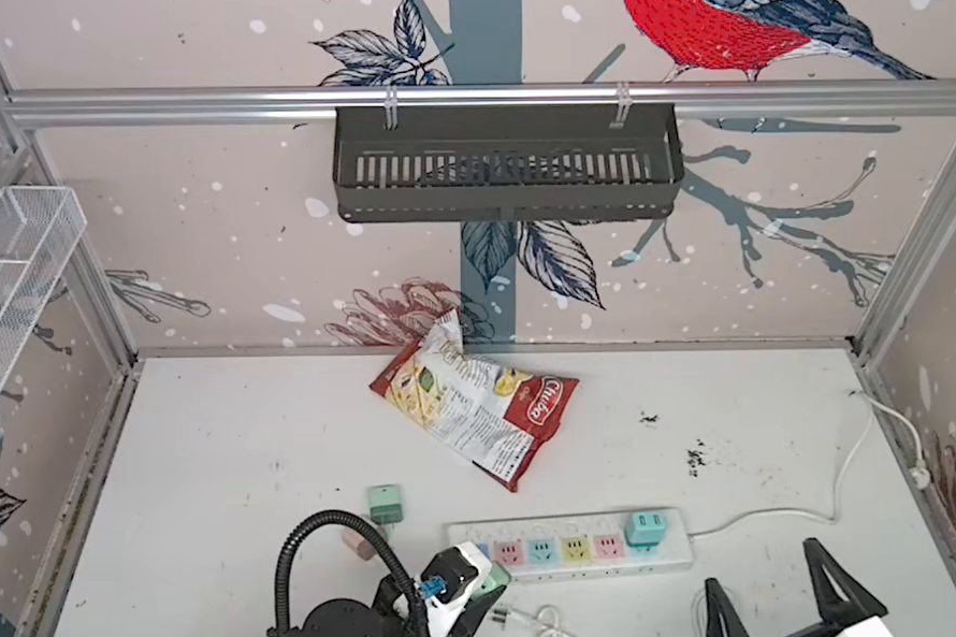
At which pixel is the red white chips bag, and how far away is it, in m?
(502, 422), 1.082 m
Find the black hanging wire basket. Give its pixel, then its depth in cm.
(619, 162), 95.3 cm
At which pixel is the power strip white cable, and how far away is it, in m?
(921, 475), 1.113 m
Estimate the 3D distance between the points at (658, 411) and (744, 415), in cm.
12.4
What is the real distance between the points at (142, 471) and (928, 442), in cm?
112.7
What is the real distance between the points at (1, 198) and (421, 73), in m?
0.52
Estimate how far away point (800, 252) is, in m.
1.15
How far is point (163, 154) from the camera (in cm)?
102.1
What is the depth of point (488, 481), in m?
1.08
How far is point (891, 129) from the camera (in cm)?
99.2
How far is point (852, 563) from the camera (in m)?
1.00
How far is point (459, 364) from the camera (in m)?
1.10
